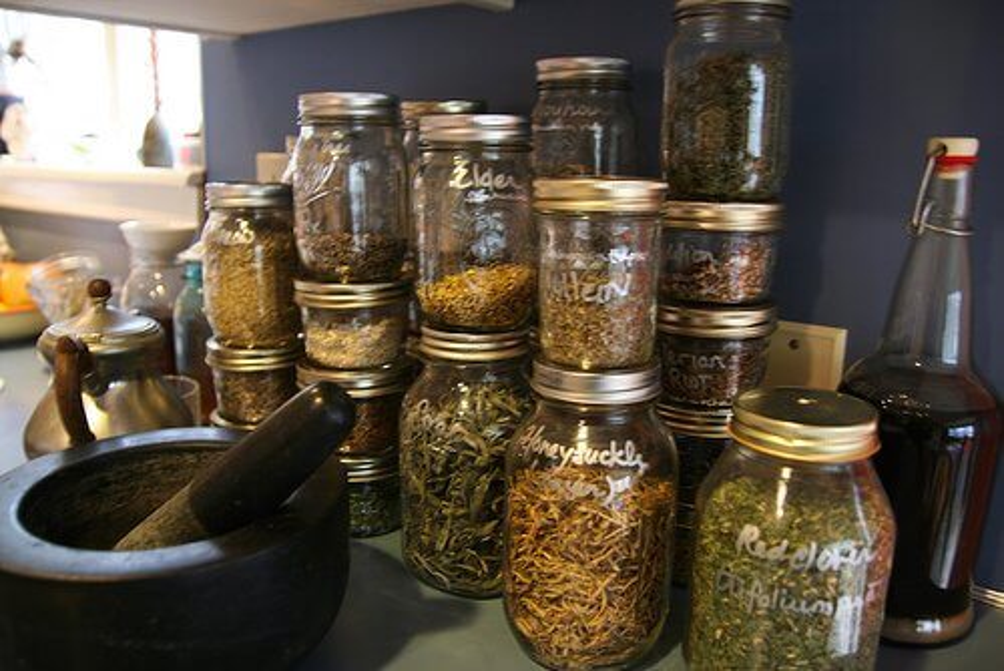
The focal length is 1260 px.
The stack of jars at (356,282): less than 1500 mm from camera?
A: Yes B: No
A
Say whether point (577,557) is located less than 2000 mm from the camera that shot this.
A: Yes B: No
A
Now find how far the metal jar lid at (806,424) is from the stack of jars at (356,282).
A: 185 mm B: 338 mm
B
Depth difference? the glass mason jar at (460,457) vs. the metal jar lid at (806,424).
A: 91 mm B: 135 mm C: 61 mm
B
